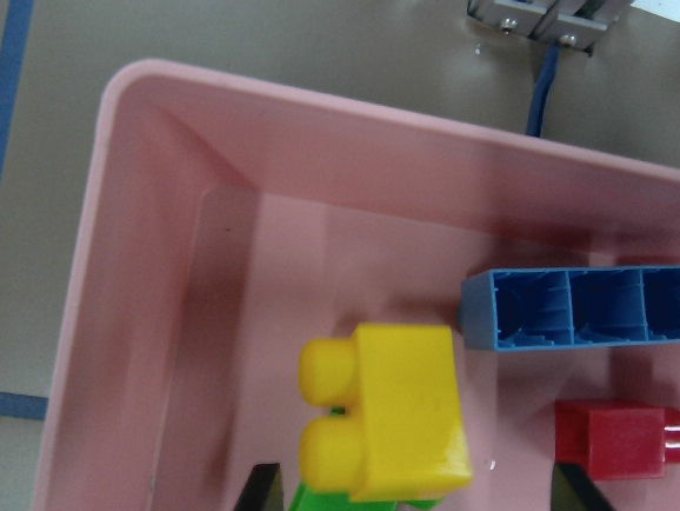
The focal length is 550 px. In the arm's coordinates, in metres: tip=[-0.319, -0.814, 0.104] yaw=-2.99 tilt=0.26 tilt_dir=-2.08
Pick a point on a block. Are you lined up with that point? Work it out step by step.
Block: at (395, 446)
Spot straight below the gripper: (402, 457)
Gap right in the image ≈ -0.002 m
Gap up in the image ≈ 0.003 m
Image right, in the arm's axes = (cos(yaw), sin(yaw)) = (cos(-2.99), sin(-2.99)) = (-0.989, -0.151)
Image up, in the arm's axes = (-sin(yaw), cos(yaw)) = (0.151, -0.989)
Move = gap right · image right + gap up · image up = -0.002 · (-0.989, -0.151) + 0.003 · (0.151, -0.989) = (0.002, -0.003) m
New position = tip + move = (-0.319, -0.814) + (0.002, -0.003) = (-0.317, -0.817) m
Length of the move = √(0.002² + (-0.003)²) = 0.004 m
Lined up (within 0.02 m)? 0.004 < 0.02, so yes
